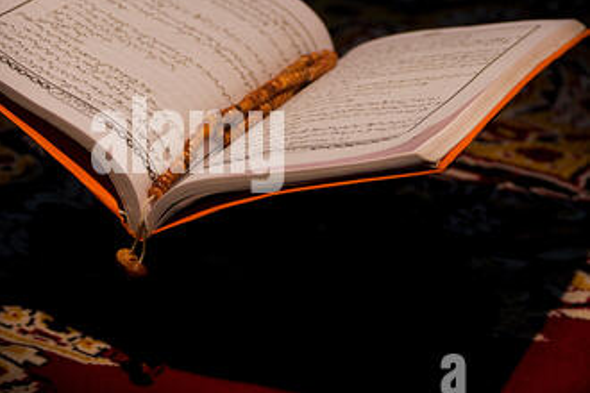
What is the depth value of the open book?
Maybe 66.8 centimetres.
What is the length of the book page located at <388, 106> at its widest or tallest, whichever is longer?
My estimate is 21.5 centimetres.
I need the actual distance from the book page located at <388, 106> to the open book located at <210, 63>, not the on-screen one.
Somewhere around 10.3 centimetres.
